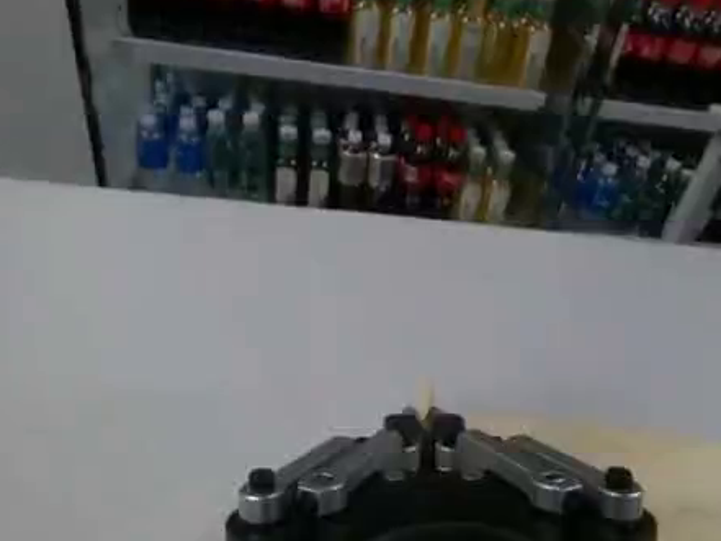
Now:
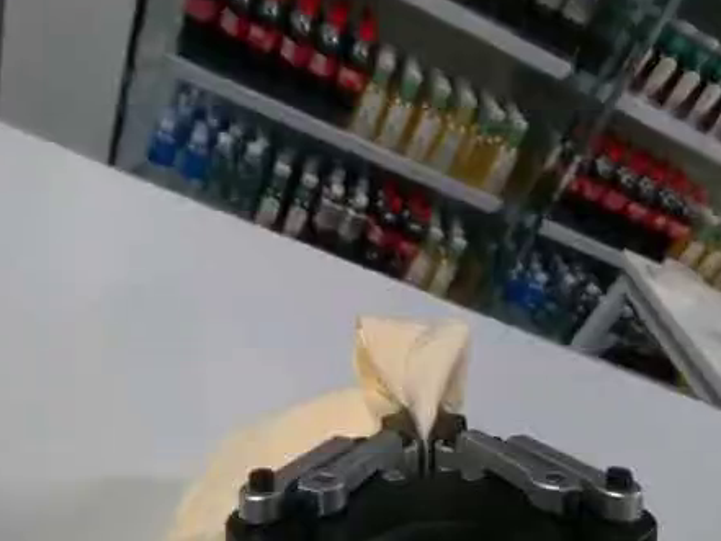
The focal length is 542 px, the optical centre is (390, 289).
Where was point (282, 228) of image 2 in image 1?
[306, 199]
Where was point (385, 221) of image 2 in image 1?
[417, 156]
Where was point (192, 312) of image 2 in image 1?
[216, 359]
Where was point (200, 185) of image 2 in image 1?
[205, 178]
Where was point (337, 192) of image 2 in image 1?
[355, 139]
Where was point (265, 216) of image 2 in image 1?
[284, 191]
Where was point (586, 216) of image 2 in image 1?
[649, 82]
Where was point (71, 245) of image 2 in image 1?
[20, 311]
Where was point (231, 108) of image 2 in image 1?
[214, 80]
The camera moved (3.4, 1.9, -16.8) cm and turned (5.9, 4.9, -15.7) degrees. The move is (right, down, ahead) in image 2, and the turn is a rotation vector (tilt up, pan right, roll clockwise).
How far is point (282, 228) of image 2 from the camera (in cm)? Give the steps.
Match in image 1: (306, 199)
Lens distortion: small
Corrected for the turn = (306, 199) rotated by (-5.9, -4.9, 15.7) degrees = (280, 228)
Shift in x = 280 - 282 = -2 px, too small to triangulate
Depth ~ 143.2 cm
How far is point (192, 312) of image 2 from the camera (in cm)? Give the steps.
Match in image 1: (216, 359)
Lens distortion: small
Corrected for the turn = (216, 359) rotated by (-5.9, -4.9, 15.7) degrees = (140, 360)
Shift in x = 140 - 192 = -52 px
Pixels from centre = 140 - 390 = -250 px
Depth = (focal length * move right - pixels from centre * move ahead) / shift = (542 * 3.4 - (-250) * (-16.8)) / (-52) = (1842.8 - 4200) / (-52) = -2357.2 / (-52) = 45.3 cm
